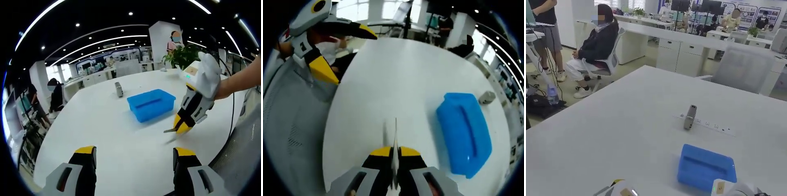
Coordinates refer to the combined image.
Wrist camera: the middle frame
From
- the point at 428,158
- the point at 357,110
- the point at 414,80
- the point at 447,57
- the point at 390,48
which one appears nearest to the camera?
the point at 428,158

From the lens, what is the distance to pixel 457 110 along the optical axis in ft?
0.62

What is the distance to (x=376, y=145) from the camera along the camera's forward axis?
13.4 cm

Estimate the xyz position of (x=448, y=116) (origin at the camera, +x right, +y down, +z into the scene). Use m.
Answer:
(0.102, 0.024, 0.141)

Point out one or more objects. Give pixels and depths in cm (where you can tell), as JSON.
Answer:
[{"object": "container", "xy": [466, 135]}, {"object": "tweezers", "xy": [395, 133], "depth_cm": 14.8}]

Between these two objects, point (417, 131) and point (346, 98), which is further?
point (346, 98)

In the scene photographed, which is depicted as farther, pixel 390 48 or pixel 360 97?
pixel 390 48

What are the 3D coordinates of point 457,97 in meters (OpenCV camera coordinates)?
(0.141, -0.017, 0.157)

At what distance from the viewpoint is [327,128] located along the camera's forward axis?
0.437ft

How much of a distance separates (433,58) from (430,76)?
0.596 feet

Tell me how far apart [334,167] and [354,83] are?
0.20 meters

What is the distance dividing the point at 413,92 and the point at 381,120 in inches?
4.14

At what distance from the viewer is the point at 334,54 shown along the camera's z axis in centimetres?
57.0

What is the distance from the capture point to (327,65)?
69 mm

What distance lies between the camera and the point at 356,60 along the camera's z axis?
0.27 m

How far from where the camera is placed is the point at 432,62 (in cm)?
32.1

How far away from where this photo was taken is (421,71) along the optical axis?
0.26 metres

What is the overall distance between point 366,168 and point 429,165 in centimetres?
12.4
